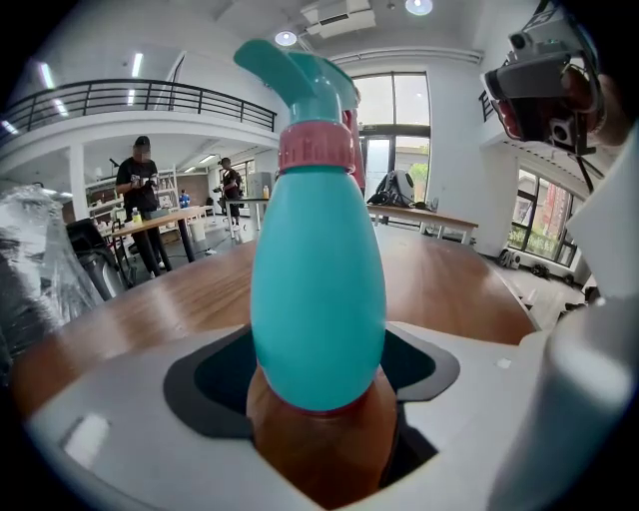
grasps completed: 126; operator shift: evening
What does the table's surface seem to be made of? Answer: Wood, or something wood-like
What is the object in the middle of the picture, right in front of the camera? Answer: It is a teal spray bottle.
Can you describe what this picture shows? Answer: A teal spray bottle with a pink collar stands in front of the camera by a wooden table, in a bright, high-ceilinged room with people in the background.
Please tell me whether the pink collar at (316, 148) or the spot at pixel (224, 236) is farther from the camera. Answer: The spot at pixel (224, 236) lies farther out.
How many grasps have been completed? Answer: 126 grasps
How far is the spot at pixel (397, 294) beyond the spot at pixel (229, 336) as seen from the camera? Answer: 4.5 inches farther.
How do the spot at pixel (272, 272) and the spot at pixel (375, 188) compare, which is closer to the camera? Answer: The spot at pixel (272, 272) is closer to the camera.
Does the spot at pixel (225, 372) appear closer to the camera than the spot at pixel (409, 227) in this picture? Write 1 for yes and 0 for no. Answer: 1
